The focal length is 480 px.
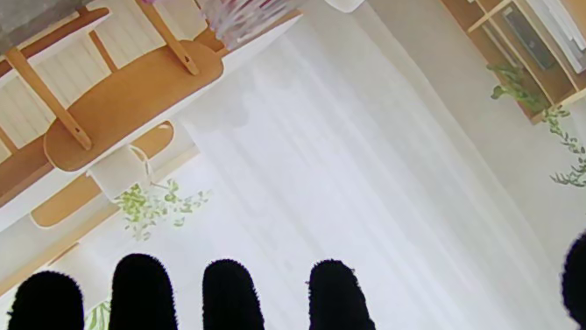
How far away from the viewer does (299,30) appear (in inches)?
18.84

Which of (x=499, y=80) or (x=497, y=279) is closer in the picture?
(x=497, y=279)

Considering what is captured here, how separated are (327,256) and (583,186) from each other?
28.7 cm

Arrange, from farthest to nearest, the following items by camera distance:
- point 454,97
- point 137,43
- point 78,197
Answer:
point 454,97, point 137,43, point 78,197

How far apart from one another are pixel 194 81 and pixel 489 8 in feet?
1.019

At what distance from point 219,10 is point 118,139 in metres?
0.289

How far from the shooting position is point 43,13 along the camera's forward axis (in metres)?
0.407

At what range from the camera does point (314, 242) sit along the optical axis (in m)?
0.438

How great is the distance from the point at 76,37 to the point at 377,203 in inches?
12.56

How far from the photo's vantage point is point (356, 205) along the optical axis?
1.479ft

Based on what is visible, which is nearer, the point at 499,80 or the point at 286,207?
the point at 286,207

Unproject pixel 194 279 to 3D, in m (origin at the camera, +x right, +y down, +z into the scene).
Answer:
(-0.087, 0.102, 0.416)

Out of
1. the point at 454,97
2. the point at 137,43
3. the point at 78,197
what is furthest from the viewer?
the point at 454,97

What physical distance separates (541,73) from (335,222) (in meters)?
0.268

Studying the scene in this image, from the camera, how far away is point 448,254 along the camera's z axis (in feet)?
1.497

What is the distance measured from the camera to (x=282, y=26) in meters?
0.476

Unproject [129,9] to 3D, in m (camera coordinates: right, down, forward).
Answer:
(-0.154, -0.145, 0.460)

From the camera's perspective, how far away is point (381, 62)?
0.482 meters

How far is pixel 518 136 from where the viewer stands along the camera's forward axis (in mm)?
489

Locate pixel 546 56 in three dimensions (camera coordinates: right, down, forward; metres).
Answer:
(0.262, -0.111, 0.509)

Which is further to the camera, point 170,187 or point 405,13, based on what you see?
point 405,13

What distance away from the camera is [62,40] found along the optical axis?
444 mm

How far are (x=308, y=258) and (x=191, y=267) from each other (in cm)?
10.6
